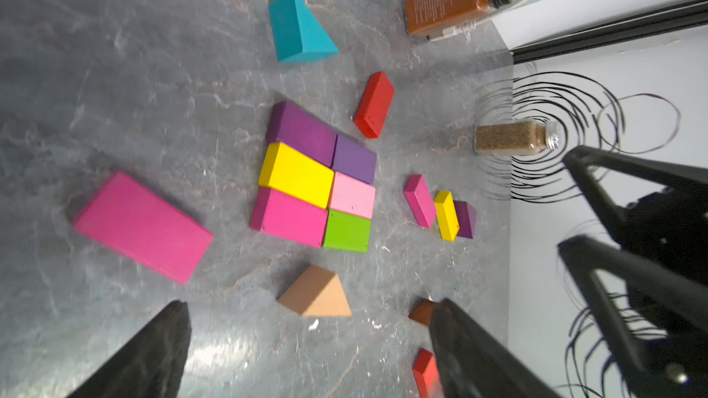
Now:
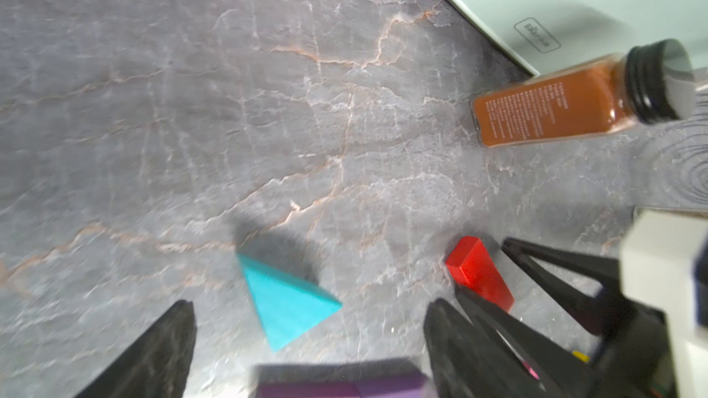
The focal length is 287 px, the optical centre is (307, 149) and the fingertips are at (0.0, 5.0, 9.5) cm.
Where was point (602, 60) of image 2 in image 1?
out of view
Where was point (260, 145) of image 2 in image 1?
out of view
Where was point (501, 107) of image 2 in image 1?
[423, 0]
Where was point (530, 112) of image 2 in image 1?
[439, 0]
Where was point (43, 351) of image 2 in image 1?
out of view
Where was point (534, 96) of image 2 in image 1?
out of view
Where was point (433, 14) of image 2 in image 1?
out of view
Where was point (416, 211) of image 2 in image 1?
[370, 50]
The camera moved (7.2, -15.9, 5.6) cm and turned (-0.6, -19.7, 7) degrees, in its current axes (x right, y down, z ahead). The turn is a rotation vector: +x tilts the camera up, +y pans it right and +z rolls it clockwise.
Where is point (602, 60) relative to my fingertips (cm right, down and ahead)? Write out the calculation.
Match in image 1: out of view, so can't triangulate
Estimated depth ≈ 16.9 cm
Right of the camera ≈ 17.4 cm
Down from the camera ≈ -4.9 cm
From the fingertips = (right, down, depth) - fingertips = (17.4, -4.9, 16.9) - (0.0, 5.0, 9.5) = (17.4, -9.9, 7.4) cm
Is that point where the fingertips would close? no
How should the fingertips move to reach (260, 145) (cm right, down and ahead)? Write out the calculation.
Match in image 1: out of view, so can't triangulate
Estimated depth ≈ 17.0 cm
Right of the camera = (x - centre x) × depth / focal length = (260 - 307) × 17.0 / 287 = -2.8 cm
Down from the camera = (y - centre y) × depth / focal length = (145 - 149) × 17.0 / 287 = -0.2 cm
From the fingertips = (right, down, depth) - fingertips = (-2.8, -0.2, 17.0) - (0.0, 5.0, 9.5) = (-2.8, -5.2, 7.5) cm
Is that point where the fingertips would close? no
